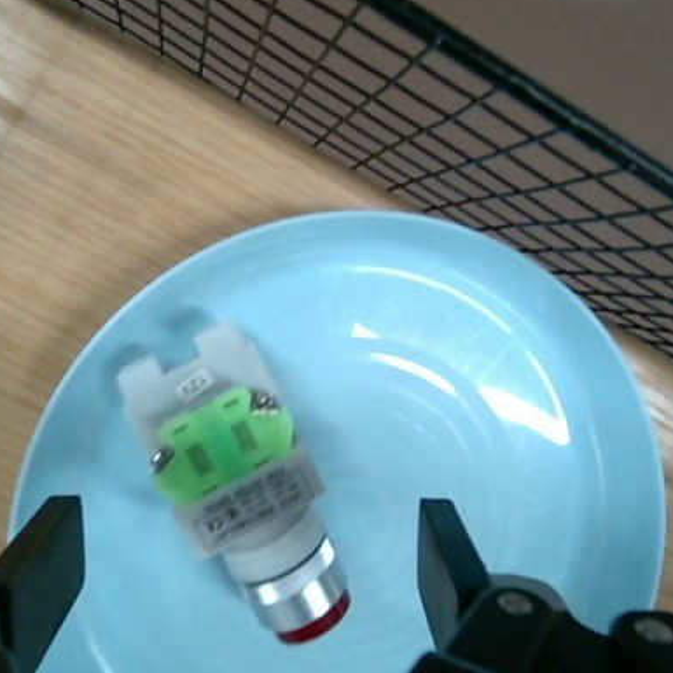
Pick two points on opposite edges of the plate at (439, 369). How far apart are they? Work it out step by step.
Actual size: about 17.6 cm
Opposite edges: (28, 456), (658, 456)
Size in pixels = 658 - 28 = 630 px
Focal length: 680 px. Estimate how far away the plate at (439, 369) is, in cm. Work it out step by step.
Distance = focal length * actual size / size in pixels = 680 * 17.6 / 630 = 19.0 cm
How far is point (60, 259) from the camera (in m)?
0.186
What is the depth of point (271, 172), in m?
0.194
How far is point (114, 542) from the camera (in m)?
0.185
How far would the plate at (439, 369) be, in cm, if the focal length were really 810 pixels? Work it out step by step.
Distance = focal length * actual size / size in pixels = 810 * 17.6 / 630 = 22.6 cm
